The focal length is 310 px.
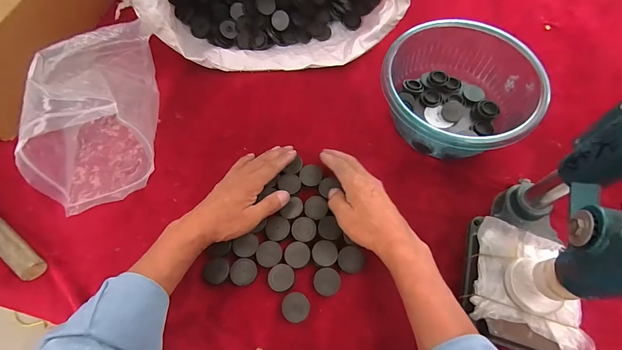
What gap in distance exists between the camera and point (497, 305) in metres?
0.349

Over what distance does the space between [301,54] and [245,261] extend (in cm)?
36.5

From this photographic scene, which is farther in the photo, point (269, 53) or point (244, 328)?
point (269, 53)

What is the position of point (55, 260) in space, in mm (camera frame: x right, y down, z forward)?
(-344, 115, 420)

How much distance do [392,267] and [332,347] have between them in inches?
4.87

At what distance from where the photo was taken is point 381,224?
346mm

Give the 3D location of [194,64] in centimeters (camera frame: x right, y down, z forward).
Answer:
(-19.9, -18.9, 53.6)

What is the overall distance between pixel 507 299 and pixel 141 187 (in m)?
0.493

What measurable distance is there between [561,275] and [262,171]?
33.1 cm

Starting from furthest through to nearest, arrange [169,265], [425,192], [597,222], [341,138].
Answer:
[341,138] > [425,192] > [169,265] > [597,222]

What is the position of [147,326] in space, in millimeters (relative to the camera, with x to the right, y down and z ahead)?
(-164, 152, 312)

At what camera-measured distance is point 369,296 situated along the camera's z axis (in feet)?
1.239

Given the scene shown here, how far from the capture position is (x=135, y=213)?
43.8cm

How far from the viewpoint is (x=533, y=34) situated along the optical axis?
0.583 metres

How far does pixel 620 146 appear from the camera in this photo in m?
0.257

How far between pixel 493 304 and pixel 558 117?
0.338m

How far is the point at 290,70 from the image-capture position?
0.545 metres

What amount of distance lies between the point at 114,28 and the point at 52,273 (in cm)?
34.8

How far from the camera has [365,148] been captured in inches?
18.94

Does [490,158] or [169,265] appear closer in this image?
[169,265]

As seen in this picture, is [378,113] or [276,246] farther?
[378,113]

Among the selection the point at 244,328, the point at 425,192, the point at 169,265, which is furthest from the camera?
the point at 425,192

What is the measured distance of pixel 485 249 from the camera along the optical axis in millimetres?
376
